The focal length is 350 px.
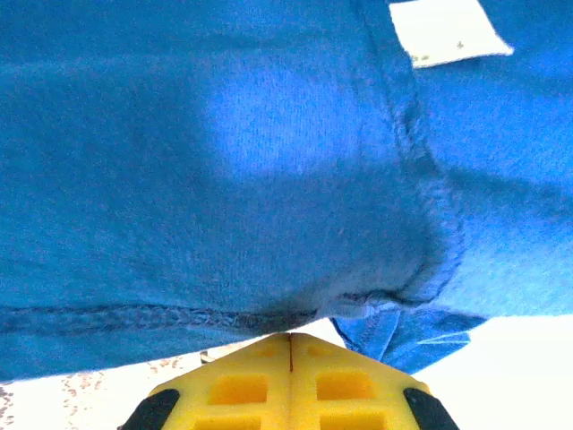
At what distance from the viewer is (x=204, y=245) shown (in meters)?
0.07

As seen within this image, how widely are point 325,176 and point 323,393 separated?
4.4cm

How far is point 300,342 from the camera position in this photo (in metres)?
0.08

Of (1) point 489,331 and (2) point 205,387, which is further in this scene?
(1) point 489,331

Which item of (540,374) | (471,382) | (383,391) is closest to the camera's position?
(383,391)

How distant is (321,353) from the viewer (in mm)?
78

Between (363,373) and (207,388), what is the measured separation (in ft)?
0.10

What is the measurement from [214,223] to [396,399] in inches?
1.83

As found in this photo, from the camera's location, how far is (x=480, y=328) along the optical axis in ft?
0.51

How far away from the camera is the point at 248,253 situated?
2.84 inches

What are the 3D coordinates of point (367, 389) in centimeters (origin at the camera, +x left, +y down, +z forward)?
(-1.6, 3.3, 6.8)

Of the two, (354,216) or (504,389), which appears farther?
(504,389)

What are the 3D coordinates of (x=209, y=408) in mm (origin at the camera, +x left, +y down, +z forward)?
(13, 32, 58)

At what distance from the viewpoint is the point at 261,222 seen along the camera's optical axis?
0.236 feet

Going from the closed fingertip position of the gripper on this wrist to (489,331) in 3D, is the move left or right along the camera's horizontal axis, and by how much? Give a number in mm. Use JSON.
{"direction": "right", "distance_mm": 88}

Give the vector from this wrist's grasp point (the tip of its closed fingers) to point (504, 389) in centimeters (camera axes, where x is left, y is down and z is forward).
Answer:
(-9.2, 3.7, 5.4)

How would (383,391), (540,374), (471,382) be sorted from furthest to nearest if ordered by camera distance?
(471,382), (540,374), (383,391)

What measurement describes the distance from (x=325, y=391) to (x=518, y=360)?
114 millimetres

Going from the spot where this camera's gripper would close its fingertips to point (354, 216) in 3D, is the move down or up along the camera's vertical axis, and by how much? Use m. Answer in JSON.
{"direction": "up", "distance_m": 0.036}

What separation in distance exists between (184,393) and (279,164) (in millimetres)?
47

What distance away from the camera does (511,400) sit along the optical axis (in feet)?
0.48

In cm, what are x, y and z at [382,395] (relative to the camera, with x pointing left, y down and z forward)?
(-1.7, 3.1, 6.2)

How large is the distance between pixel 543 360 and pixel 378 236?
111 mm

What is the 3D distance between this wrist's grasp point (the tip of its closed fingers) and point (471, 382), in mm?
117

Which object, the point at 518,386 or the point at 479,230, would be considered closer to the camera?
the point at 479,230

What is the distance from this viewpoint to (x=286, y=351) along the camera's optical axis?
0.08 m

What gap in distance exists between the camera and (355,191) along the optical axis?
0.07 m
